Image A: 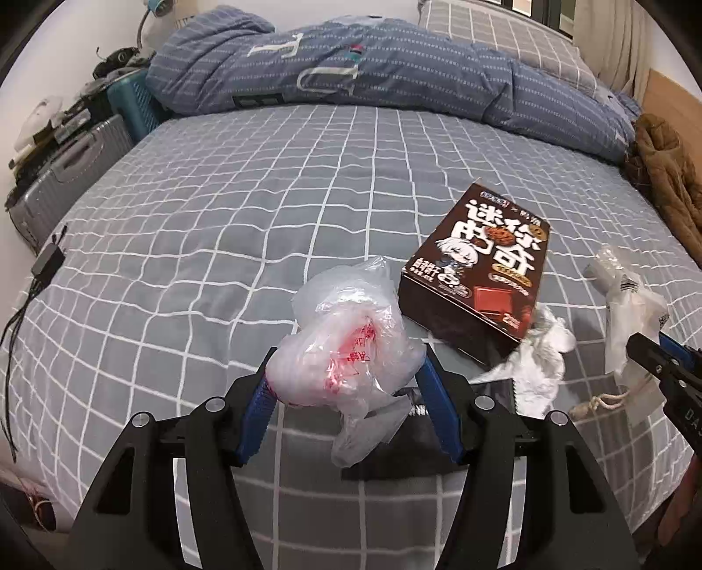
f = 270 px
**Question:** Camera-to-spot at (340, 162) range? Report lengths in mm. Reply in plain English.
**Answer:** That's 357 mm.

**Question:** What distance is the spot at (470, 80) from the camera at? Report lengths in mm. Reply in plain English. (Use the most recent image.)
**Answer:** 445 mm from the camera.

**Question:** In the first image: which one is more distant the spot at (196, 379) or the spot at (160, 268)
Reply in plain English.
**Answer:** That would be the spot at (160, 268).

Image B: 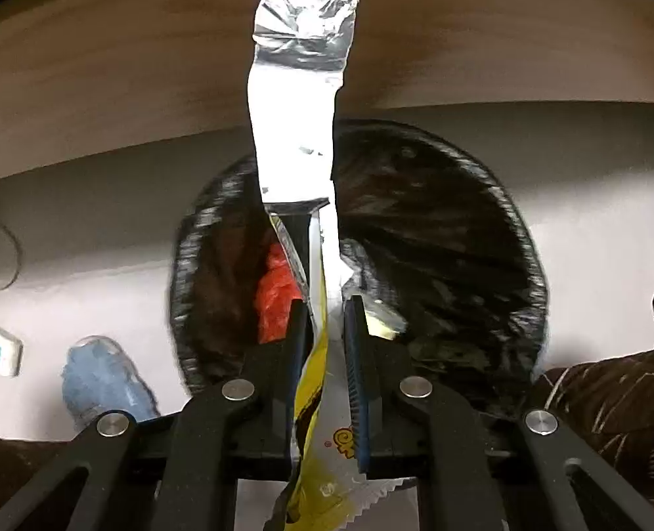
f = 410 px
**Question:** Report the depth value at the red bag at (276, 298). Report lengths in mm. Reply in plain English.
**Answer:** Looks like 409 mm.

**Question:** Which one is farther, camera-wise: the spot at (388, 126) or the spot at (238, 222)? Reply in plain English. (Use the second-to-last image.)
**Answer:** the spot at (388, 126)

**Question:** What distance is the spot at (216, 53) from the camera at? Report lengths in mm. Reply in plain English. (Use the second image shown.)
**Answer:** Maybe 178 mm.

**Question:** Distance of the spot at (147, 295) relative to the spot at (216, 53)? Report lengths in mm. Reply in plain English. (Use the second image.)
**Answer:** 404 mm or so.

